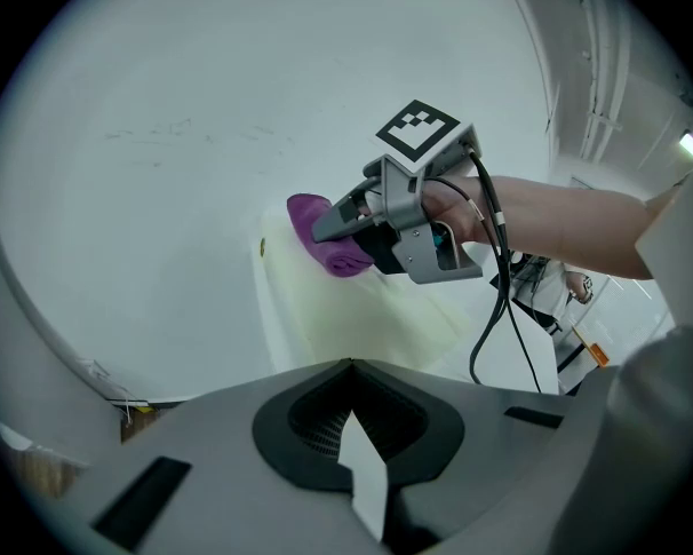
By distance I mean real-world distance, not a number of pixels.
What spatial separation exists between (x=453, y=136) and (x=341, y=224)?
0.412 ft

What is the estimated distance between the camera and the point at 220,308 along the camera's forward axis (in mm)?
320

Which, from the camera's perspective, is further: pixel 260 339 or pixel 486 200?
pixel 260 339

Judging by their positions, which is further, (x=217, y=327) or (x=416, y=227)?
(x=217, y=327)

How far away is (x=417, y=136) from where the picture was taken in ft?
0.350

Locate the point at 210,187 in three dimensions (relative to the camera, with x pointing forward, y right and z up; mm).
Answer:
(228, -227, 151)

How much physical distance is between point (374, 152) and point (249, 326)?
0.453 m

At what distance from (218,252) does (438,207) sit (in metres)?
0.365

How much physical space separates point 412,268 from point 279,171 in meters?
0.283

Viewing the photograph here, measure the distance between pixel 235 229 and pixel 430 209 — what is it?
32.3 cm

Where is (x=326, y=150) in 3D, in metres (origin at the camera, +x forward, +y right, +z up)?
(0.284, -0.039, 0.240)

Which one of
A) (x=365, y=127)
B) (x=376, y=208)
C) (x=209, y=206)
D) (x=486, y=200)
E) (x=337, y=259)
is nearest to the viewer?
(x=486, y=200)

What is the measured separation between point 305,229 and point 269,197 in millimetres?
141

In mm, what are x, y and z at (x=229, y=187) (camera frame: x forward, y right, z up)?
(244, -200, 154)

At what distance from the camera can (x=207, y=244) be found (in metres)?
0.275

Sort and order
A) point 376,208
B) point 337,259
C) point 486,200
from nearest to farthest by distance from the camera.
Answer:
point 486,200 < point 376,208 < point 337,259

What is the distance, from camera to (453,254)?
0.423 feet

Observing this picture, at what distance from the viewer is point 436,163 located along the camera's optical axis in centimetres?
12.7

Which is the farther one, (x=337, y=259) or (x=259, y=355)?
(x=259, y=355)

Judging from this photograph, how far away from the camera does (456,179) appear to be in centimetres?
12.2

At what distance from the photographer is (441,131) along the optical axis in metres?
0.097

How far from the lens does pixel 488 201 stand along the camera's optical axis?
106 mm

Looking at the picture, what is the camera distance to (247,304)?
0.331 m
